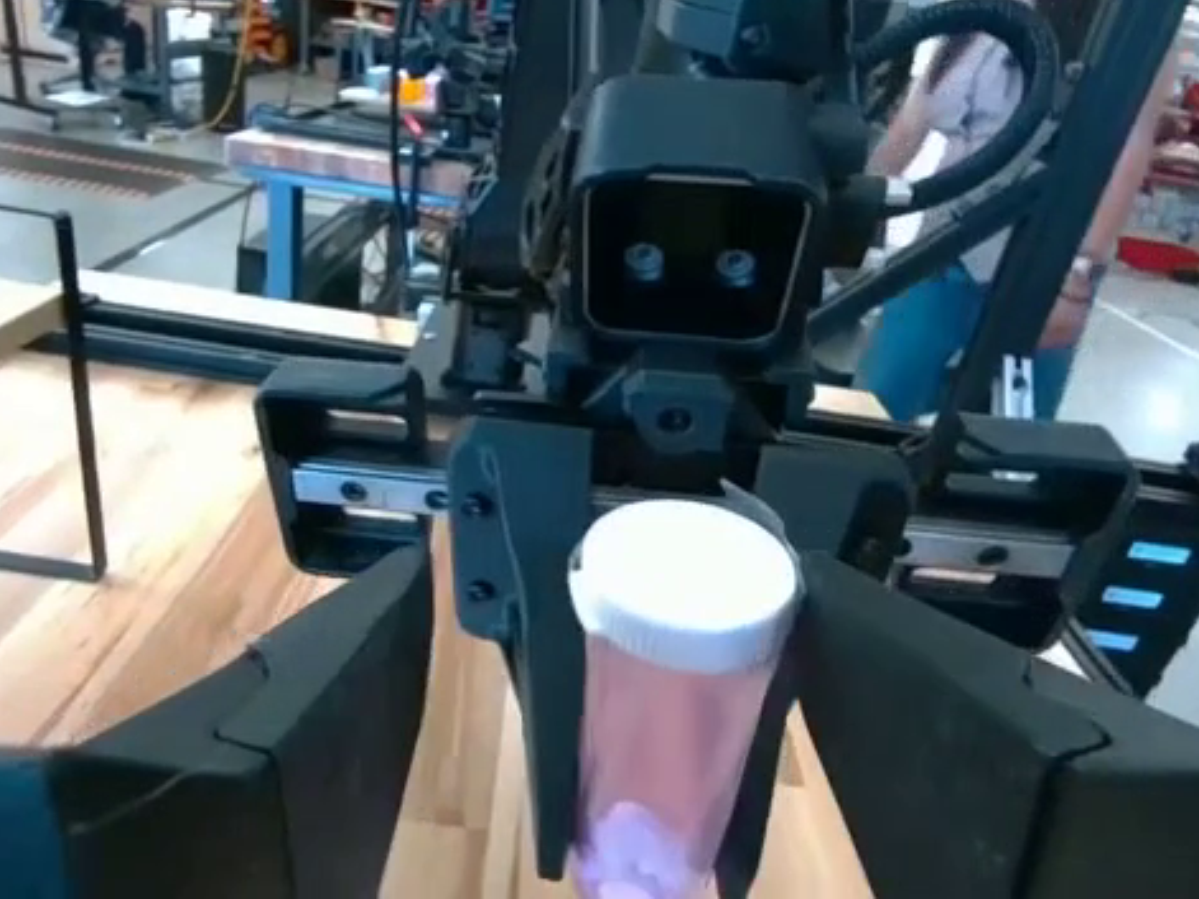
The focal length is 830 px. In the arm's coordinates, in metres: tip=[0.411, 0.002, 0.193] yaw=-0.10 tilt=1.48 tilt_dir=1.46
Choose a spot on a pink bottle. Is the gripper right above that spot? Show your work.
Pink bottle: pixel (680, 571)
Where the gripper would land: (590, 745)
Gap right in the image ≈ 0.006 m
Gap up in the image ≈ -0.003 m
Image right, in the arm's axes = (cos(yaw), sin(yaw)) = (cos(-0.10), sin(-0.10)) = (0.995, -0.100)
Image up, in the arm's axes = (-sin(yaw), cos(yaw)) = (0.100, 0.995)
Move = gap right · image right + gap up · image up = 0.006 · (0.995, -0.100) + (-0.003) · (0.100, 0.995) = (0.006, -0.004) m
Target = tip + move = (0.411, 0.002) + (0.006, -0.004) = (0.417, -0.002) m
Distance to move = √(0.006² + (-0.004)²) = 0.007 m
Lined up (within 0.02 m)? 0.007 < 0.02, so yes
